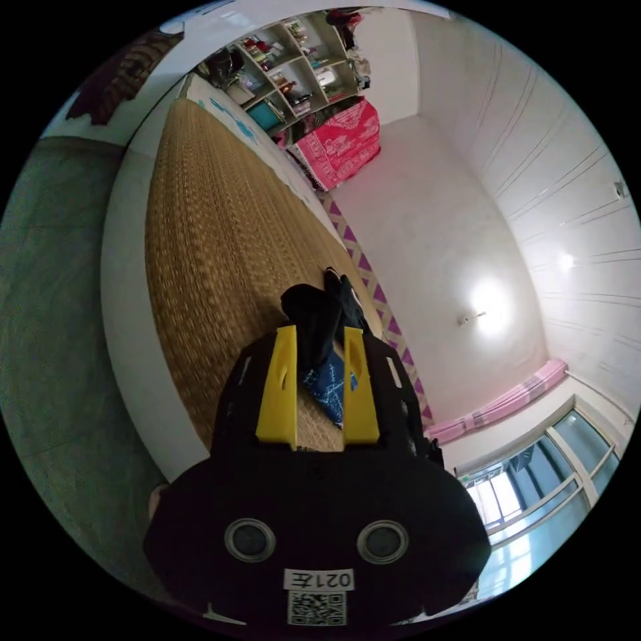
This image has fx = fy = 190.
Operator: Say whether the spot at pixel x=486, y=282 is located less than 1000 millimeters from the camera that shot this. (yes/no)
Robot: No
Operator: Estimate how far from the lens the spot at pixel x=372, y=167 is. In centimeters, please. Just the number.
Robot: 222.9
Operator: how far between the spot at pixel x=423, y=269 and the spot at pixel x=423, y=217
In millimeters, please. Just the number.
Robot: 766
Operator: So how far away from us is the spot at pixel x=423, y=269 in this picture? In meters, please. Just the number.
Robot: 2.378
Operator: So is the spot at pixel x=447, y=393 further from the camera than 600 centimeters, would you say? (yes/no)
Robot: No
